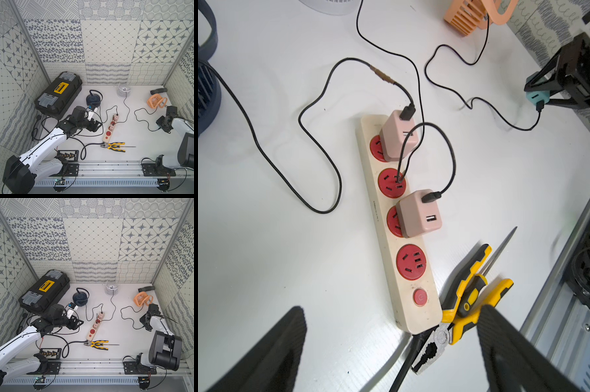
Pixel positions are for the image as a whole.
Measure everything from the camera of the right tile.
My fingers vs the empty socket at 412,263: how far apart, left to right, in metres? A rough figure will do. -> Right: 0.02 m
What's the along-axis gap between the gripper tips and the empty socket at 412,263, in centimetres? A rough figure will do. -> 12 cm
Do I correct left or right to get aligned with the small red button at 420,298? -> Right
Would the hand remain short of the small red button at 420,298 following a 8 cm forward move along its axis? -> Yep
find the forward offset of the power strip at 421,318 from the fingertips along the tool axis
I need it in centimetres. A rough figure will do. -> 9 cm
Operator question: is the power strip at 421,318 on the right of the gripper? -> Yep
